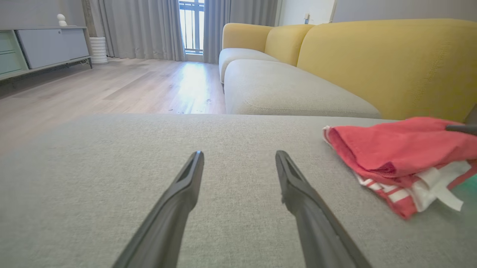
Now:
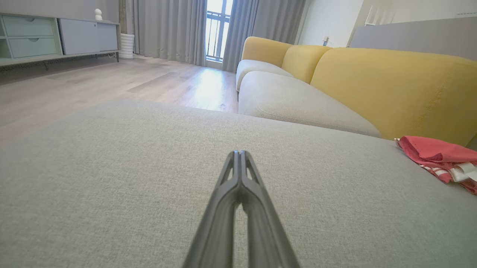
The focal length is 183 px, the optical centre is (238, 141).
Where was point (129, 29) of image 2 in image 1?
[99, 32]
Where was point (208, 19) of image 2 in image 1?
[181, 10]
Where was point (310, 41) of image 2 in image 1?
[291, 21]
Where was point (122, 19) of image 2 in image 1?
[89, 22]
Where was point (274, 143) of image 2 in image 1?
[270, 150]
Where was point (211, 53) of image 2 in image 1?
[189, 45]
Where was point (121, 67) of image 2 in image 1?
[96, 74]
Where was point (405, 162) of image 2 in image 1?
hidden
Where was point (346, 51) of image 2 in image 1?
[331, 27]
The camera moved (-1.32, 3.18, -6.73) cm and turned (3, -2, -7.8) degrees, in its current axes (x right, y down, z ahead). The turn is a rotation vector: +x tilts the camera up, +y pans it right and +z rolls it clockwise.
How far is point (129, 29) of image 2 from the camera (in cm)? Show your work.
In image 1: (99, 32)
Lens distortion: too large to triangulate
Estimated depth ~ 291.0 cm
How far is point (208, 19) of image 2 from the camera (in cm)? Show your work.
In image 1: (181, 10)
Lens distortion: small
Without the rotation = (181, 10) rotated by (-3, 2, 7.8) degrees = (207, 19)
Parallax in x = 207 - 208 = -1 px, too small to triangulate
Estimated depth ~ 330.1 cm
